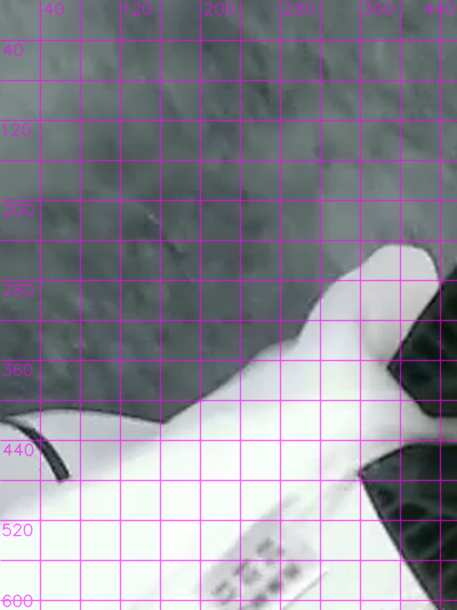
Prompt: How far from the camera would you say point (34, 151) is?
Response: Approx. 25.1cm.

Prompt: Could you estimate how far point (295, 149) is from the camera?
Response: Approx. 27.1cm.

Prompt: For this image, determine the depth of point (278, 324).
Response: Approx. 26.0cm.

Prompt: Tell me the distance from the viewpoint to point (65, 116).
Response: Approx. 25.5cm.

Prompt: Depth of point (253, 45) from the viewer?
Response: Approx. 27.3cm.

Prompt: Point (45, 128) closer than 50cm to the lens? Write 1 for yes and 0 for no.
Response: 1

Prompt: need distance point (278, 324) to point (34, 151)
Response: Approx. 8.0cm.

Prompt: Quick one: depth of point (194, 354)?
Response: Approx. 25.3cm.

